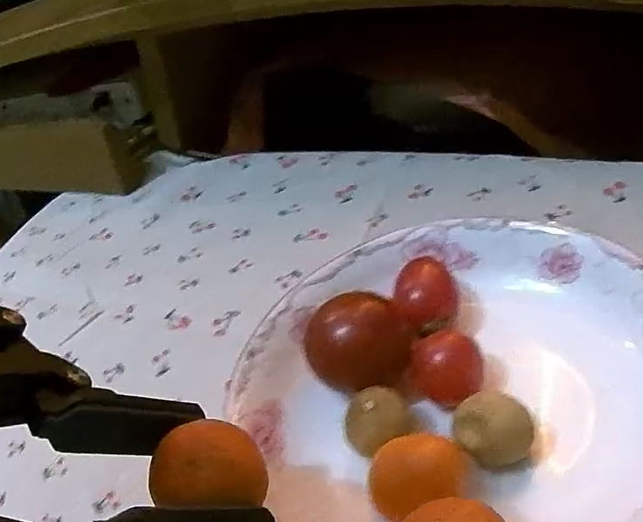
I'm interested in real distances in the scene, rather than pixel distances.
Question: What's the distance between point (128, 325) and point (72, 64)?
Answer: Around 31.7 cm

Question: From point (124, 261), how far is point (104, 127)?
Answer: Around 10.9 cm

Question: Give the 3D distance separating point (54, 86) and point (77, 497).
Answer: Around 38.6 cm

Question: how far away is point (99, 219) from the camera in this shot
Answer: Around 44.6 cm

